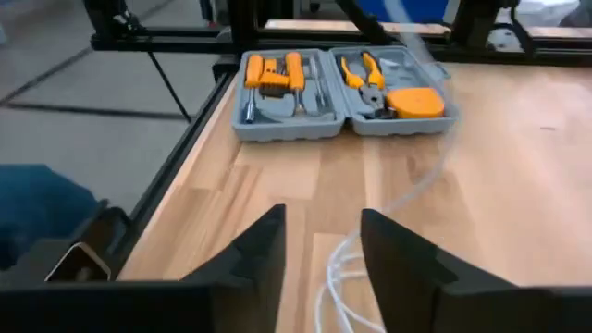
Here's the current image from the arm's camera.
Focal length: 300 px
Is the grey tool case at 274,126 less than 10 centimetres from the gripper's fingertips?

No

